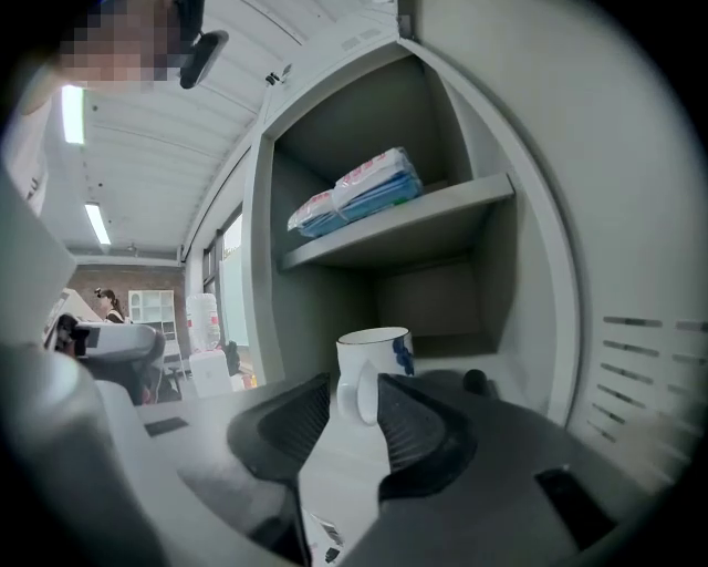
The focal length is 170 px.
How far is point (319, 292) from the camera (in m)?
0.300
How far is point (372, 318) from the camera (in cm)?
47.5
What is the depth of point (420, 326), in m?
0.456
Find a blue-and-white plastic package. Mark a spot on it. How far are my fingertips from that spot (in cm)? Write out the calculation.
Where the fingertips would meet: pixel (343, 366), depth ≈ 10.7 cm
Blue-and-white plastic package: pixel (357, 189), depth ≈ 12.8 cm
Ahead = object depth − fingertip depth = 12.8 − 10.7 = 2.1 cm
Right of the fingertips ≈ 1.1 cm
Down from the fingertips ≈ -13.5 cm
Total distance = √(ahead² + right² + down²) = √(2.1² + 1.1² + (-13.5)²) = 13.7 cm
